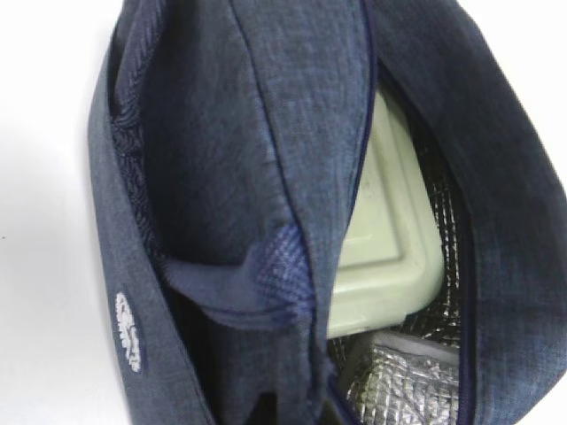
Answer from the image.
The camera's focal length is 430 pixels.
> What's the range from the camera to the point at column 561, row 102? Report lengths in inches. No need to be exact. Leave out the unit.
13
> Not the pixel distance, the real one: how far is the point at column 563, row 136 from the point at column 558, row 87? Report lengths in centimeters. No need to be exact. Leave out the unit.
4
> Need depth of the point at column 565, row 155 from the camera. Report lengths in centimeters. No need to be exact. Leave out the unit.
33
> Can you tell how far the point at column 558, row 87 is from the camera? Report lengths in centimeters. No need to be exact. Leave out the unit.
34
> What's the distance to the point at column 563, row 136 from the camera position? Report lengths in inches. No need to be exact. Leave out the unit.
13
